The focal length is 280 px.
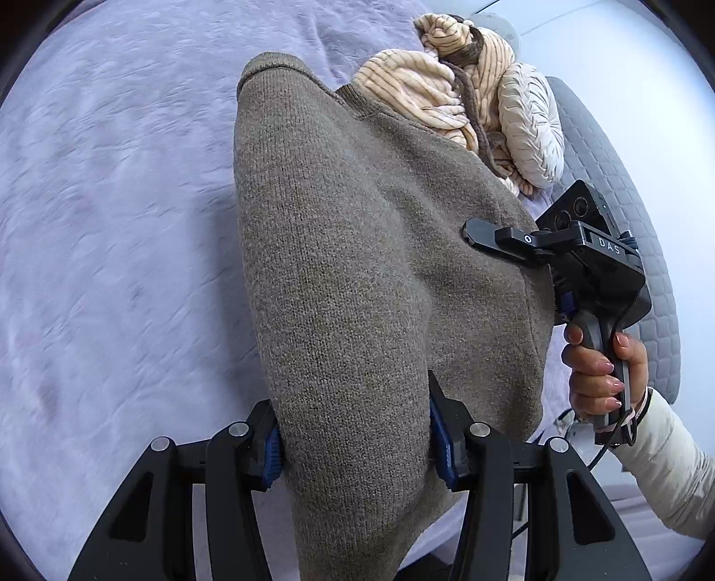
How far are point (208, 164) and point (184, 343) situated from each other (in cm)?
16.8

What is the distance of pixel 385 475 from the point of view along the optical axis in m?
0.08

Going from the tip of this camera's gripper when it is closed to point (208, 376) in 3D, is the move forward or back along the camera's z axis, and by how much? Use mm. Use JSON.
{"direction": "forward", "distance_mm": 41}

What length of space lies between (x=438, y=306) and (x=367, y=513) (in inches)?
4.34

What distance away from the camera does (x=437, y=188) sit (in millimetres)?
179

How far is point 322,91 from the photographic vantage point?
0.469ft

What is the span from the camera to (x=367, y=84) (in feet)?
1.25

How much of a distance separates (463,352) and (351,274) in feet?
0.29

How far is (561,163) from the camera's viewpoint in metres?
0.54

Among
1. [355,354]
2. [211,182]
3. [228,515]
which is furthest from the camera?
[211,182]

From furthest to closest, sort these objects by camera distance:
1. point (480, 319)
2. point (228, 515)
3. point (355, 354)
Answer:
1. point (480, 319)
2. point (355, 354)
3. point (228, 515)

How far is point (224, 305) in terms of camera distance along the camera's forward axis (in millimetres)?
187

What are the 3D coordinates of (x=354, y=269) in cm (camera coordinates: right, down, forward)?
(-0.2, -1.3, 9.9)

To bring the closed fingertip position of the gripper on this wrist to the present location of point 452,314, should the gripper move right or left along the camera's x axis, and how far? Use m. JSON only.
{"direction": "right", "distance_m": 0.053}

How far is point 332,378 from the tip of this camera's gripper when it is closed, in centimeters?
4.6

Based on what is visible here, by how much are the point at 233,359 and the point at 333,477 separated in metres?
0.14

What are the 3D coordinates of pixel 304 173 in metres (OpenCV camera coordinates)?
(-0.023, -0.054, 0.104)

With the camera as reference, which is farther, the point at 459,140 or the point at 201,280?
the point at 459,140

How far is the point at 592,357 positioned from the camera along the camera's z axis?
0.15m

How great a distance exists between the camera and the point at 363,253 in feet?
0.34

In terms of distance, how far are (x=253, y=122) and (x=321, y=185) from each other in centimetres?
5.8

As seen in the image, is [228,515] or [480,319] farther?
[480,319]

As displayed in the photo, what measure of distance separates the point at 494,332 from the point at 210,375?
195 millimetres

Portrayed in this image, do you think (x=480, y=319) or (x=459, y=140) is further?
(x=459, y=140)

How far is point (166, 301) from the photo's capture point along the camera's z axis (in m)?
0.16

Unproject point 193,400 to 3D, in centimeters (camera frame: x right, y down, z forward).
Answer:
(-11.9, 6.9, 16.2)

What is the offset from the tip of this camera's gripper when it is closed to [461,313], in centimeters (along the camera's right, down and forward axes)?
(6.0, -2.9, 2.3)
